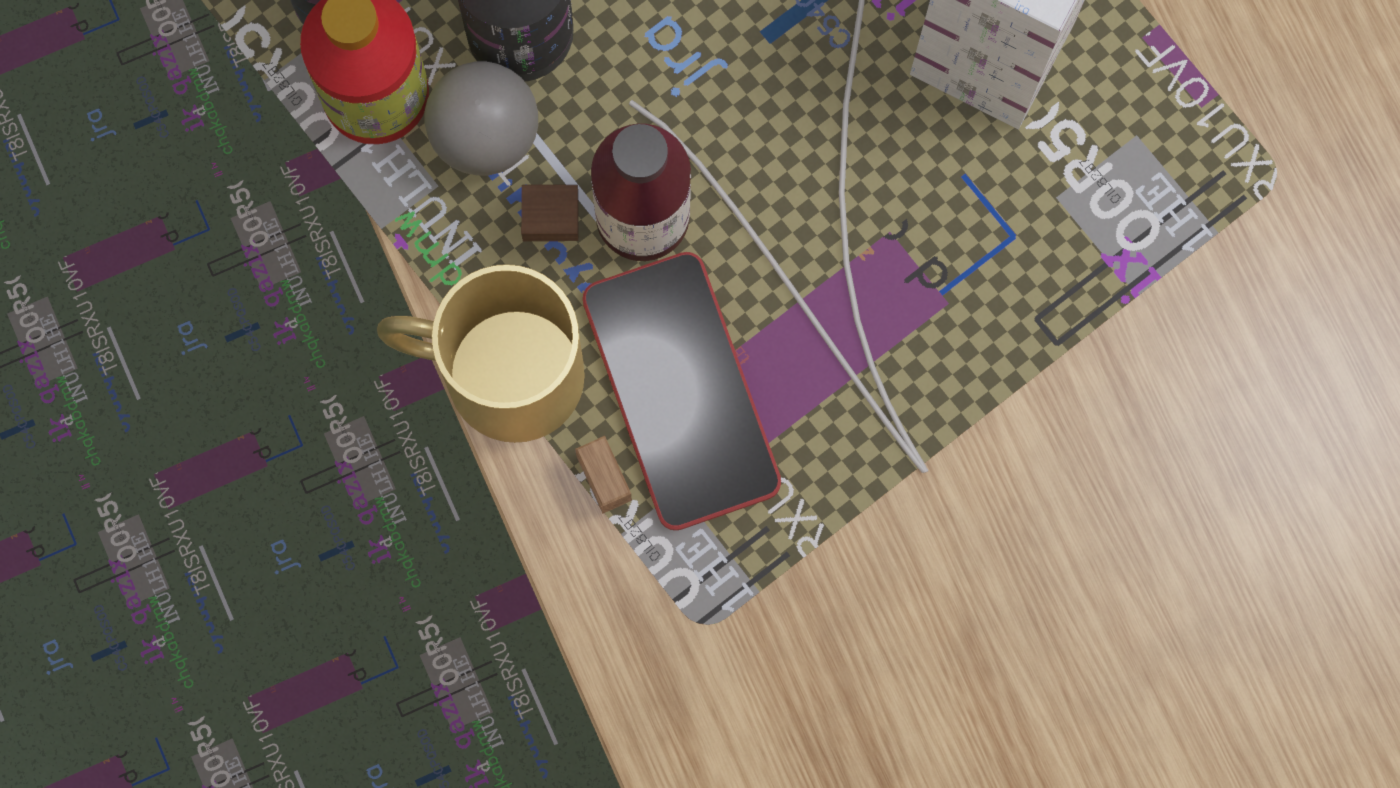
range to the surface at (301,141) (feet): 8
the surface at (499,537) vs the bottle at (641,191) farther: surface at (499,537)
the block at (603,474) depth estimate (feet): 5
greater camera distance (the surface at (1126,65), the surface at (472,473)): surface at (472,473)
the ball at (481,118) distance to camera (feet): 5
the surface at (584,459) z-depth (feet): 5
